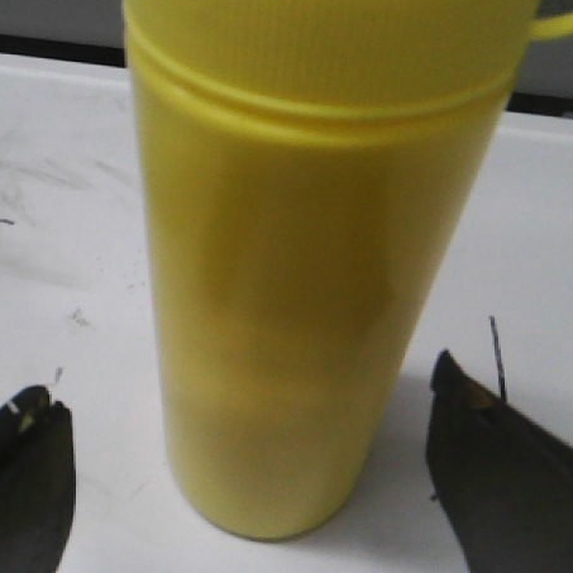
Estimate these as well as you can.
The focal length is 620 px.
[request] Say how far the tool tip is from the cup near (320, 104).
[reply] 0.062 m.
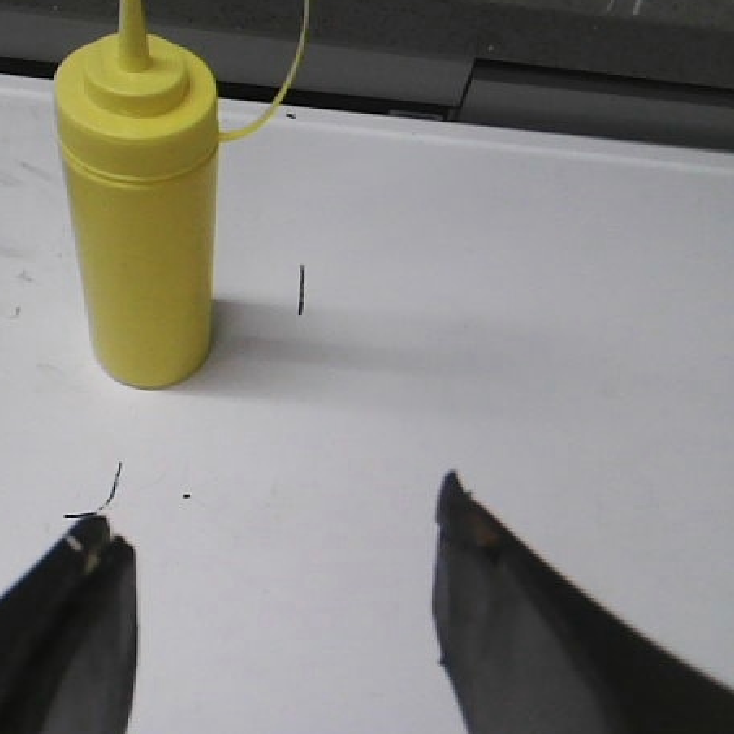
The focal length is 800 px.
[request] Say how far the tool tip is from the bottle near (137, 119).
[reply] 0.211 m.
